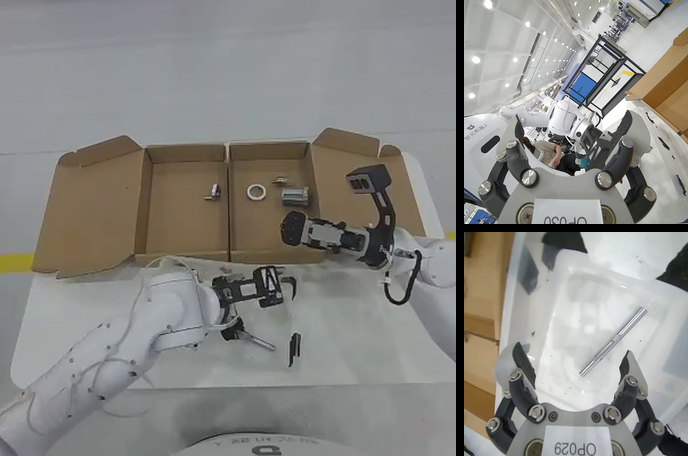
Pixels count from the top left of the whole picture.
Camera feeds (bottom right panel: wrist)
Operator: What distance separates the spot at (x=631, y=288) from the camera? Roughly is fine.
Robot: 153 mm
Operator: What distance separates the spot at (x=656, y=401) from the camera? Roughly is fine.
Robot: 190 mm
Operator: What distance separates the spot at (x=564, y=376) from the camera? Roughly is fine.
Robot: 210 mm
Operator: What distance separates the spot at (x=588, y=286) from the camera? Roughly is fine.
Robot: 163 mm
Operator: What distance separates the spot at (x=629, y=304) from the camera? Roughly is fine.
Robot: 159 mm
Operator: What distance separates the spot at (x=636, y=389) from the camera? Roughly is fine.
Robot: 77 mm
